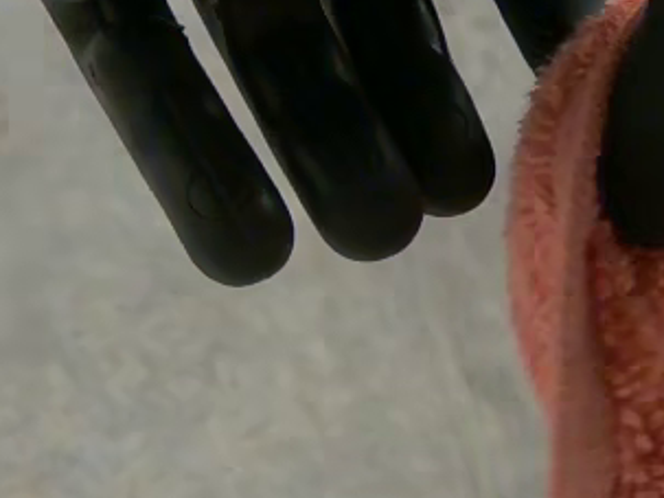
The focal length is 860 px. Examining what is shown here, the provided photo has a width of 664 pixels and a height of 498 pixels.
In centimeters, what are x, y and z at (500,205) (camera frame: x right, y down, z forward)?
(13.6, -3.5, 68.1)

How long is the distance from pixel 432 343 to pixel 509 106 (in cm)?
19.9

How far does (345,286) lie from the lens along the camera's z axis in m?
0.66

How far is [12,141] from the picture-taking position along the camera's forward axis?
2.049ft

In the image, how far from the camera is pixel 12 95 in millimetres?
624

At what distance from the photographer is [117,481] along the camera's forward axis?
25.08 inches

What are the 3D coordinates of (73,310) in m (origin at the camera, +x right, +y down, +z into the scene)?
(-0.176, 0.043, 0.631)

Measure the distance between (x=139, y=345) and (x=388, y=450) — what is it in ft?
0.66

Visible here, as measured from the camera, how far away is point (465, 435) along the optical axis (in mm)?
679

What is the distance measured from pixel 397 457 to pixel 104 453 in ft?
0.70

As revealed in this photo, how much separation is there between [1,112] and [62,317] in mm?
144

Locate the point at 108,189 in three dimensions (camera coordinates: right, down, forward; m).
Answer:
(-0.153, -0.041, 0.634)

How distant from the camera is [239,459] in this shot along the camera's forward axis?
65.1 cm

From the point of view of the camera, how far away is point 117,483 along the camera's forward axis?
2.090 ft

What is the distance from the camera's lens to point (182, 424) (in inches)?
25.34

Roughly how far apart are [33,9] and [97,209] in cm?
14.1

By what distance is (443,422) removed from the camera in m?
0.68
